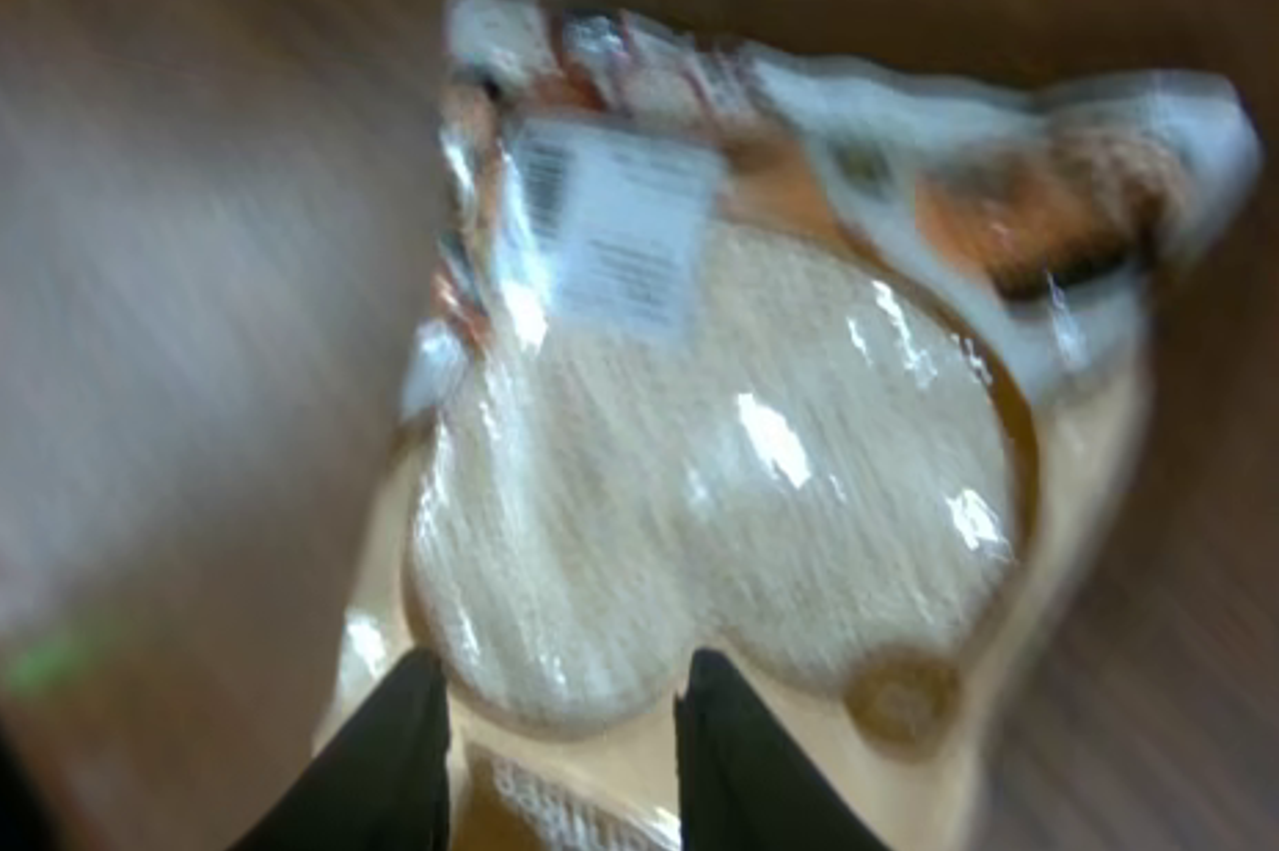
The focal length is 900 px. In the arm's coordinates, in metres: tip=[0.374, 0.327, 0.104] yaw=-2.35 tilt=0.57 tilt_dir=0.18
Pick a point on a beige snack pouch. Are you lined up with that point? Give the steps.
Beige snack pouch: pixel (778, 386)
Where the gripper would land: (796, 478)
Gap right in the image ≈ -0.004 m
Gap up in the image ≈ 0.020 m
Image right, in the arm's axes = (cos(yaw), sin(yaw)) = (cos(-2.35), sin(-2.35)) = (-0.703, -0.711)
Image up, in the arm's axes = (-sin(yaw), cos(yaw)) = (0.711, -0.703)
Move = gap right × image right + gap up × image up = -0.004 × (-0.703, -0.711) + 0.020 × (0.711, -0.703) = (0.017, -0.011) m
Target = tip + move = (0.374, 0.327) + (0.017, -0.011) = (0.391, 0.316) m
Distance to move = √(0.017² + (-0.011)²) = 0.02025 m
Lined up (within 0.02 m)? 0.02025 ≥ 0.02, so no
